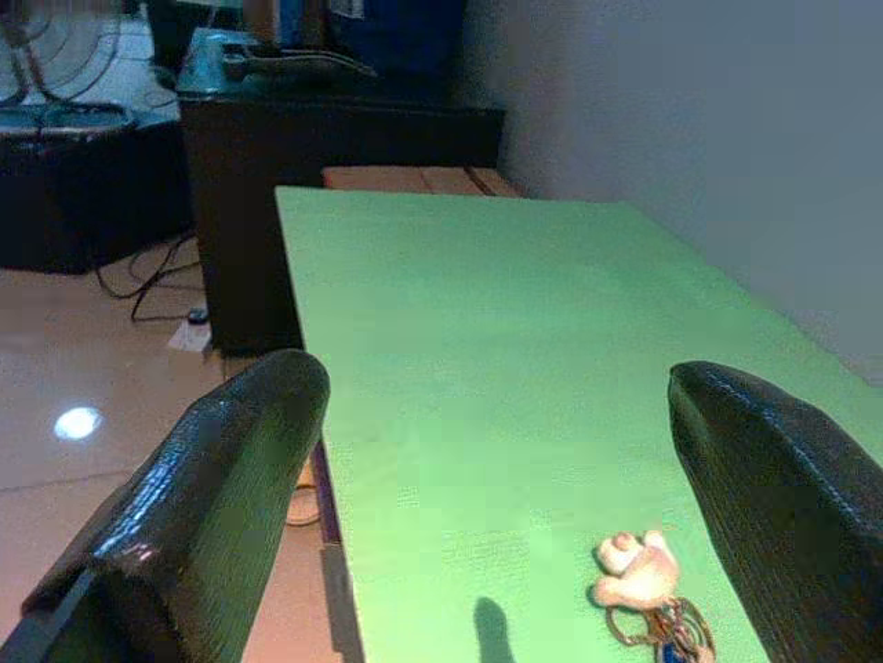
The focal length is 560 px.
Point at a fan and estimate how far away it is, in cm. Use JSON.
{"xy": [57, 42], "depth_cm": 116.3}
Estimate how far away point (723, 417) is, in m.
0.084
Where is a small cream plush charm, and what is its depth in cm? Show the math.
Pixel: (642, 567)
Edges: (601, 566), (678, 574)
Apparent size = sqrt((678 - 601)**2 + (574 - 566)**2) = 77 px
Real size ~ 3.7 cm
Distance = focal length * real size / apparent size = 560 * 3.7 / 77 = 26.9 cm
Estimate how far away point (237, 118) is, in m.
0.865
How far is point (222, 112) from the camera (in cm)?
85.6
